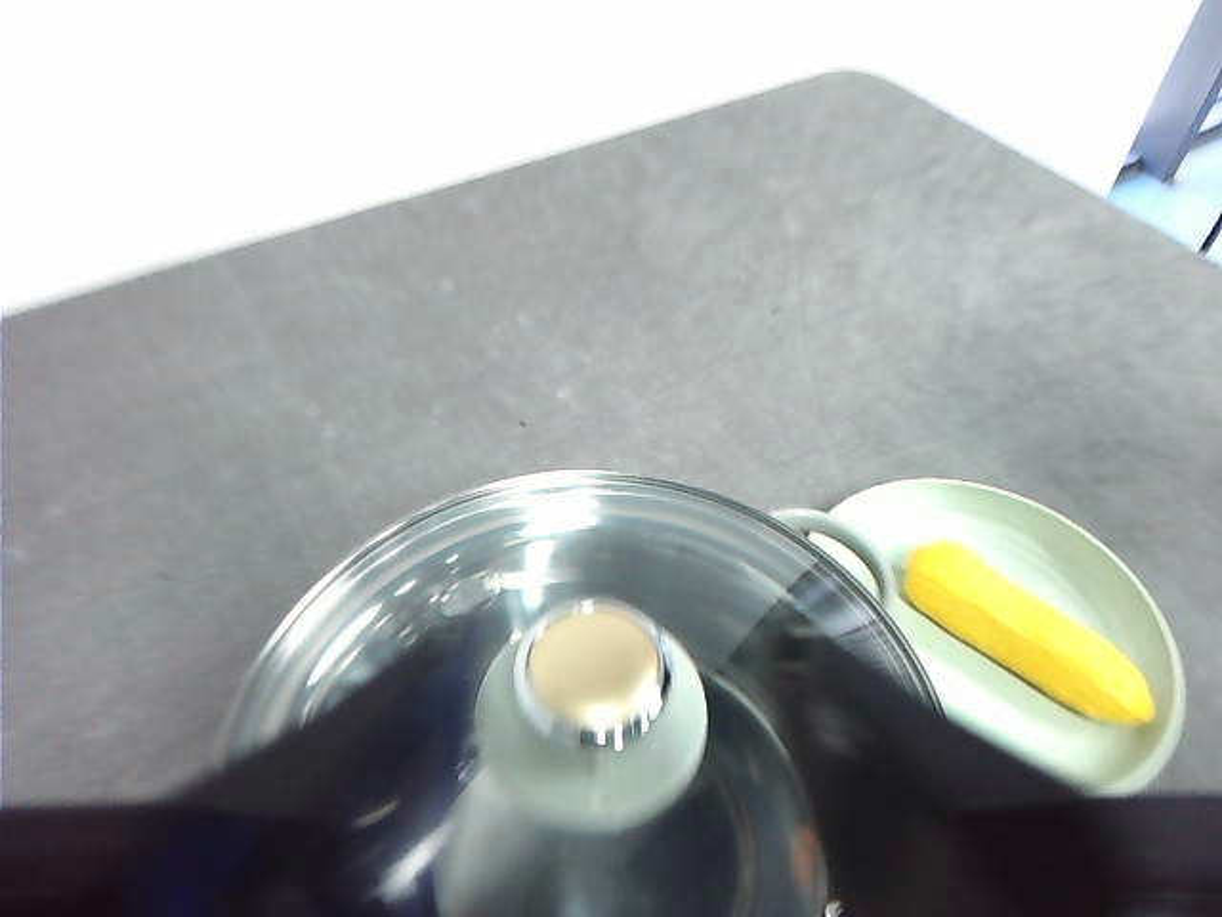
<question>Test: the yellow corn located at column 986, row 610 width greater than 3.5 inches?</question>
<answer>no</answer>
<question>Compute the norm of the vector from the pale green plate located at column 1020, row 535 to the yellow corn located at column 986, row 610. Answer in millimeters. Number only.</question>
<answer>94</answer>
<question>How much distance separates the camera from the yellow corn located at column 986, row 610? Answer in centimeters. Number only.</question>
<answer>46.1</answer>
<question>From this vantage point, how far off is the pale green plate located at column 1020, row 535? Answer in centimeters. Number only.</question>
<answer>53.3</answer>
